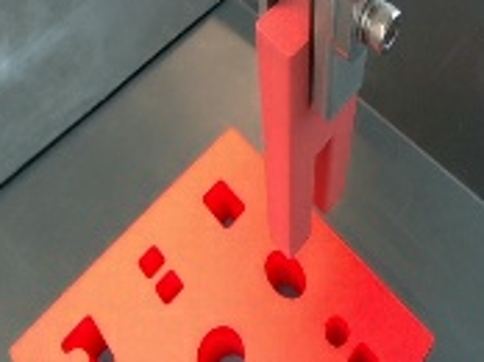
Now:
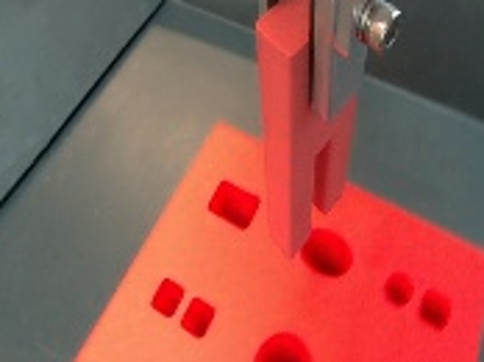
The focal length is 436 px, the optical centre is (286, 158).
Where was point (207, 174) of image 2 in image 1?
[209, 169]
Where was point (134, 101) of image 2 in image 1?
[180, 81]
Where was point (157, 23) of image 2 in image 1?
[216, 16]
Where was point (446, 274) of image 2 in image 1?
[384, 335]
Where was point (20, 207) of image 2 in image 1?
[74, 143]
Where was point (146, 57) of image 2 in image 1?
[200, 44]
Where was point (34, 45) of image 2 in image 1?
[109, 13]
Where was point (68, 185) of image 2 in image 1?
[112, 137]
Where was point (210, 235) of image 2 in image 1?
[197, 223]
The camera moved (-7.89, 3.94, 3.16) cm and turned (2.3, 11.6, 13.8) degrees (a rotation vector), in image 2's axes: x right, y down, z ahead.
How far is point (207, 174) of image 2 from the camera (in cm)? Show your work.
Match in image 1: (209, 169)
Lens distortion: small
Corrected for the turn = (209, 169) rotated by (-2.3, -11.6, -13.8) degrees = (121, 218)
Parallax in x = 121 − 207 = -86 px
Pixels from centre = 121 − 286 = -165 px
Depth = (focal length × move right − pixels from centre × move ahead) ÷ parallax = (436 × (-7.89) − (-165) × 3.16) ÷ (-86) = (-3440.04 − (-521.4)) ÷ (-86) = -2918.64 ÷ (-86) = 33.9 cm
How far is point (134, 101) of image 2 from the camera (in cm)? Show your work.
Match in image 1: (180, 81)
Lens distortion: small, but non-square pixels can throw off triangulation
Depth ≈ 44.7 cm
